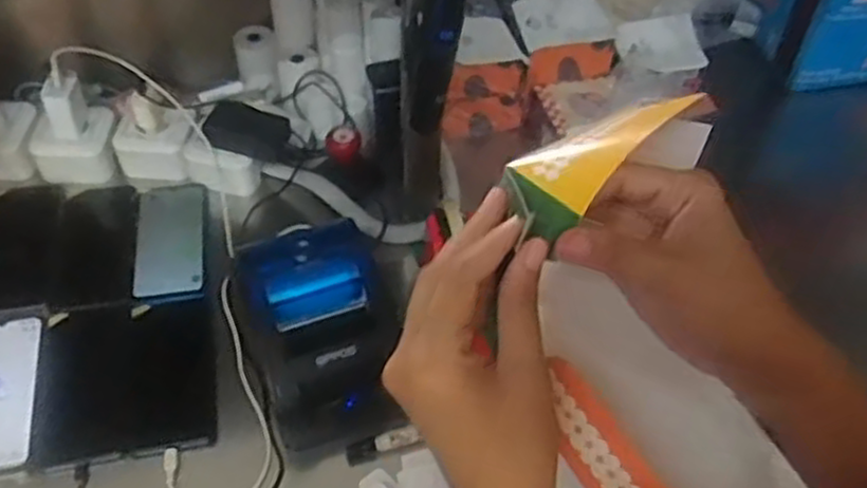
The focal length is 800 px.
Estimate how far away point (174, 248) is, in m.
0.847
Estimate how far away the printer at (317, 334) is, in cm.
73.3
